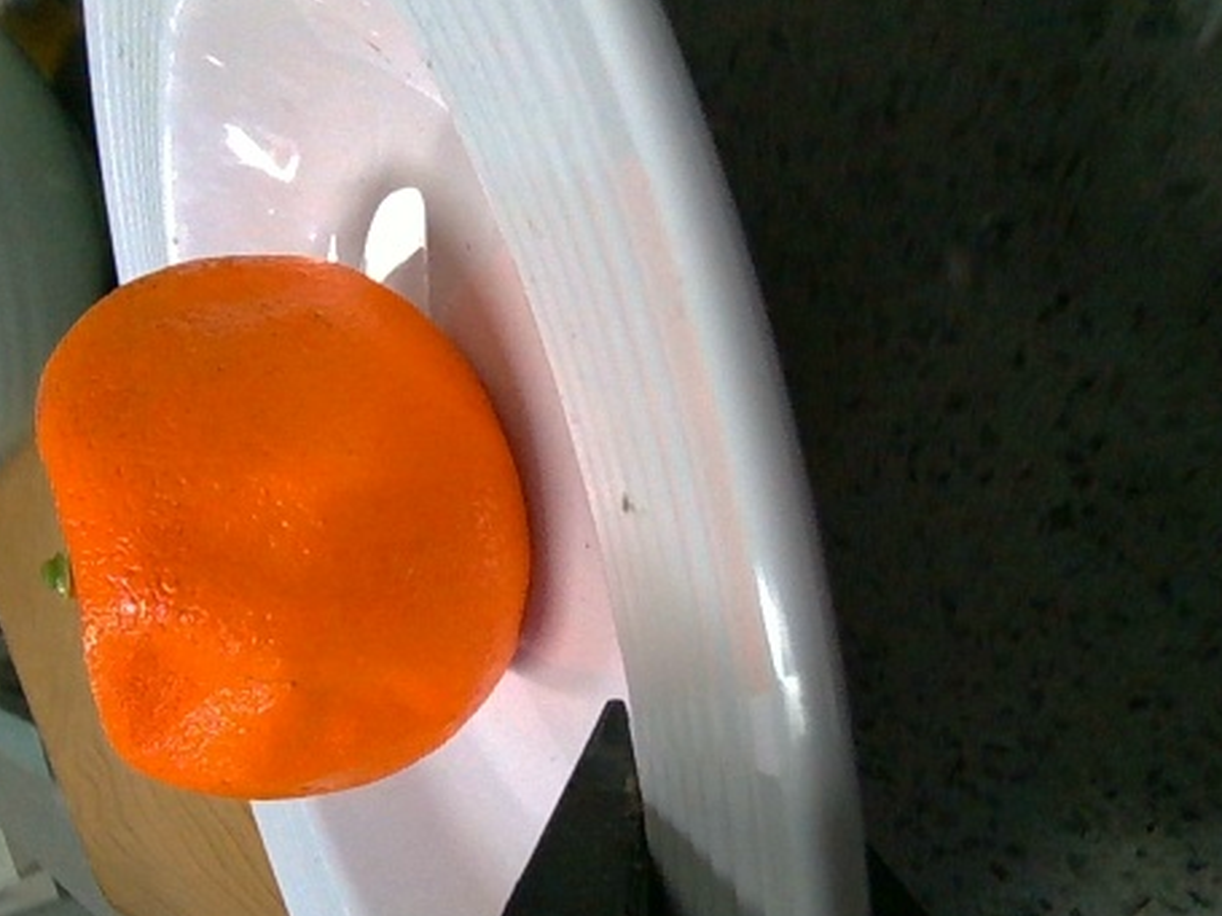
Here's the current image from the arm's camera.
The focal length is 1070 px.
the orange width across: 0.056 m
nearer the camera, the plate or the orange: the plate
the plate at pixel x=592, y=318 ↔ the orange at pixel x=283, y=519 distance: 0.068 m
